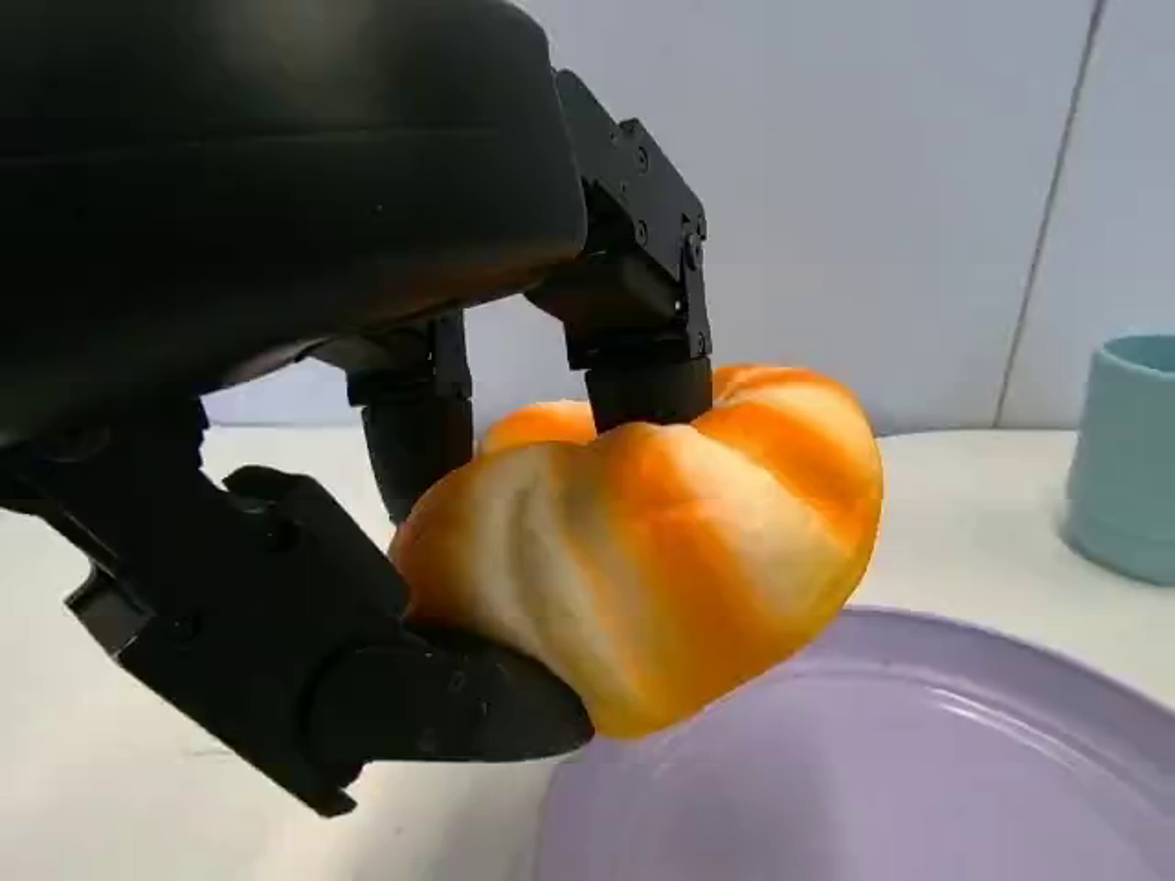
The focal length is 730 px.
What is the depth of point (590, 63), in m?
0.387
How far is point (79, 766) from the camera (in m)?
0.249
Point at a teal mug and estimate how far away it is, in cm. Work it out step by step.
Location: (1120, 524)
Endpoints: (1119, 338), (1119, 571)
Span in the image = 571 − 338 = 233 px
True span ≈ 10.6 cm
Distance = focal length × true span / span in the image = 730 × 10.6 / 233 = 33.2 cm
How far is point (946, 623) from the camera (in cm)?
25.0
